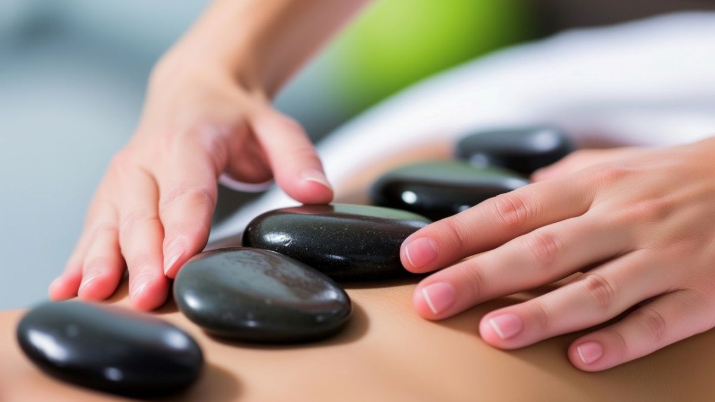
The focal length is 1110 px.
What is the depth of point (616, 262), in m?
0.463
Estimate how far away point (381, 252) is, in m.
0.474
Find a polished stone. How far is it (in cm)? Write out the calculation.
Pixel: (110, 348)
Edges: (17, 329), (201, 366)
Size in the image = √((201 - 17)² + (366 - 329)²) = 188 px
True size ≈ 6.6 cm
Distance from the camera = focal length · true size / size in the image = 1110 · 6.6 / 188 = 39.0 cm
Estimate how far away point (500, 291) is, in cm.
45.5
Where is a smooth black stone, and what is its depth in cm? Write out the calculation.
Pixel: (337, 238)
Edges: (244, 231), (429, 223)
Size in the image = √((429 - 244)² + (231 - 223)²) = 185 px
True size ≈ 8.0 cm
Distance from the camera = focal length · true size / size in the image = 1110 · 8.0 / 185 = 48.0 cm
